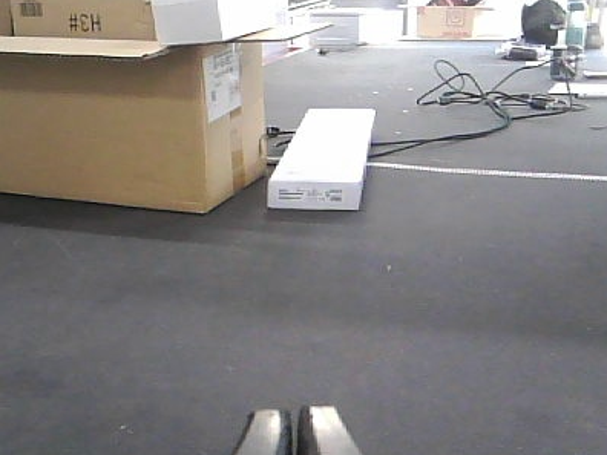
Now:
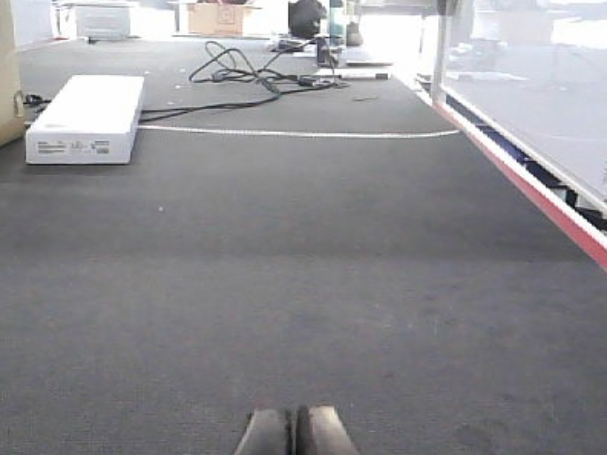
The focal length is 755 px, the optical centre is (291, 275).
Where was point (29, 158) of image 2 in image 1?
[270, 203]
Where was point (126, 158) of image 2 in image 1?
[356, 205]
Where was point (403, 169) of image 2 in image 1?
out of view
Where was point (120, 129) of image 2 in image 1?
[352, 178]
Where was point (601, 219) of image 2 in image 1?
out of view
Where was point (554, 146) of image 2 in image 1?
out of view
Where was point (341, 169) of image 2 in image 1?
[574, 224]
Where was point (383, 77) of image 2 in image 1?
out of view
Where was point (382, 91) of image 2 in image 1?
out of view
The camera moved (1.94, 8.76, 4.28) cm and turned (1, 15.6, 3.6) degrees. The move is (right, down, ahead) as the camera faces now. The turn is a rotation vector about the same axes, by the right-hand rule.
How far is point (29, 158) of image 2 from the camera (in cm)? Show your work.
In image 1: (270, 203)
Lens distortion: small
Without the rotation = (270, 203) rotated by (-1, -15.6, -3.6) degrees = (53, 221)
Shift in y = 221 − 158 = 63 px
Pixels from centre = 221 − 275 = -54 px
Depth = (focal length × move down − pixels from centre × move ahead) / shift = (755 × 8.76 − (-54) × 4.28) / 63 = (6613.8 − (-231.12)) / 63 = 6844.92 / 63 = 108.6 cm
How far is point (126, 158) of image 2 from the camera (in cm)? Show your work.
In image 1: (356, 205)
Lens distortion: small
Without the rotation = (356, 205) rotated by (-1, -15.6, -3.6) degrees = (145, 220)
Shift in y = 220 − 158 = 62 px
Pixels from centre = 220 − 275 = -55 px
Depth = (focal length × move down − pixels from centre × move ahead) / shift = (755 × 8.76 − (-55) × 4.28) / 62 = (6613.8 − (-235.4)) / 62 = 6849.2 / 62 = 110.5 cm
